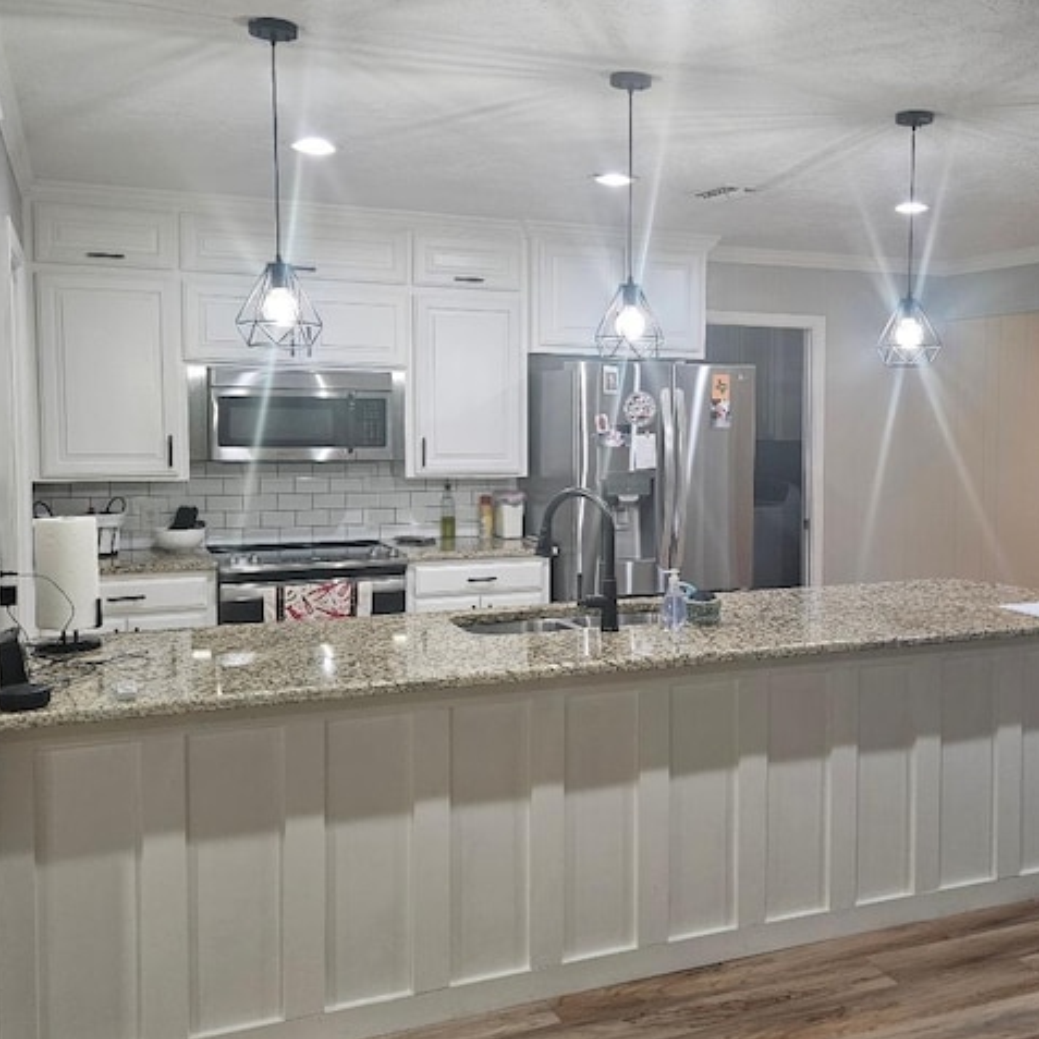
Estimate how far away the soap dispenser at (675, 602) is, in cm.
339.8
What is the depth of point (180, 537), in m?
5.24
